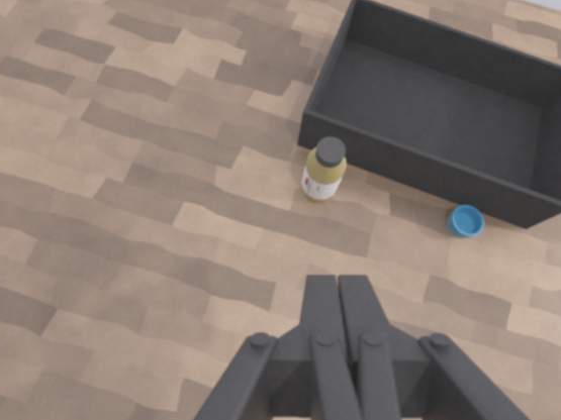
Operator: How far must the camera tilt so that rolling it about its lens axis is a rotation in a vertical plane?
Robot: 71°
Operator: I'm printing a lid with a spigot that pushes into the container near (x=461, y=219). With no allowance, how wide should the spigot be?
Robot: 0.034 m
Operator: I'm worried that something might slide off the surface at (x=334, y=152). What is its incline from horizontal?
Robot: 0°
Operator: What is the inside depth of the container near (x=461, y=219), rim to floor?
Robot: 0.016 m
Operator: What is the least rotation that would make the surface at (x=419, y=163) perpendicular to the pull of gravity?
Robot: 90°
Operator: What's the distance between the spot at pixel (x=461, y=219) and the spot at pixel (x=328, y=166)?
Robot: 0.205 m
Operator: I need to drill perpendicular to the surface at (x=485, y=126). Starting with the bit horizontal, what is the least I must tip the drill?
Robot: 90°
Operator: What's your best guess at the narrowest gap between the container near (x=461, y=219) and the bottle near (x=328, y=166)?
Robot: 0.145 m
